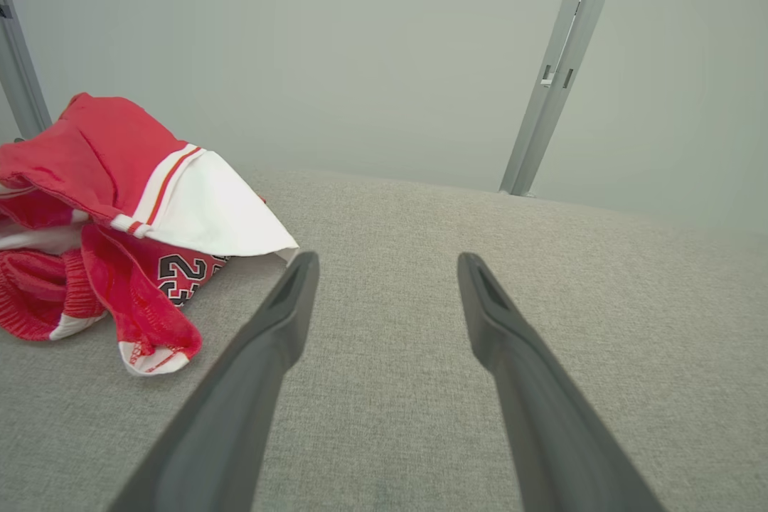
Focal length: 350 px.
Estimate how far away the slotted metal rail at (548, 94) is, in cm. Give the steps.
Actual span ~ 7.0 cm
Edge pixels: (533, 89), (566, 100)
Span in the image = sqrt((566 - 533)**2 + (100 - 89)**2) = 35 px
Distance = focal length * actual span / span in the image = 350 * 7.0 / 35 = 70.0 cm
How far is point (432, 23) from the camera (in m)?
0.60
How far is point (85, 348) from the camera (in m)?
0.20
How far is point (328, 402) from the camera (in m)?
0.19
